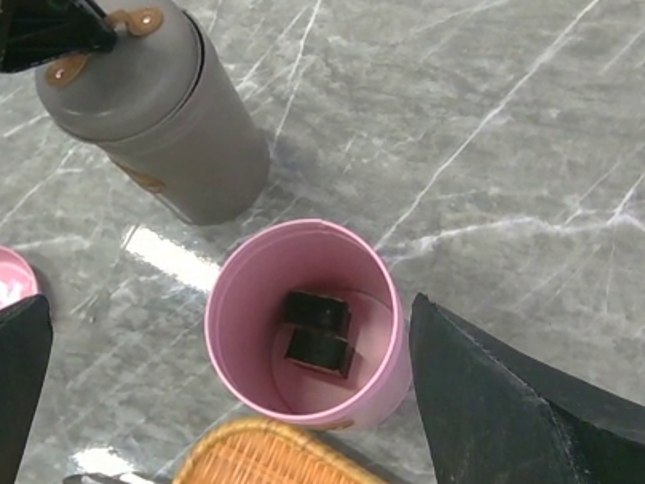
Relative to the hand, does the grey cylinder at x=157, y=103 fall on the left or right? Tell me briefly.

My answer: left.

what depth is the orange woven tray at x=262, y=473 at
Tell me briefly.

0.443 m from the camera.

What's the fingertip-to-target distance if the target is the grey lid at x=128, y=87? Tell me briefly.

0.268 m.

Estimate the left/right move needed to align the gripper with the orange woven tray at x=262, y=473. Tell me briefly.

Close to 0.015 m right.

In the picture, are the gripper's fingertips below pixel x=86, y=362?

No.

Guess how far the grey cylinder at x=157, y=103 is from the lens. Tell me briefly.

About 0.385 m.

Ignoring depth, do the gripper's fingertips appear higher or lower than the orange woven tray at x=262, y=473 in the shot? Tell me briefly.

The gripper's fingertips are higher in the shot.

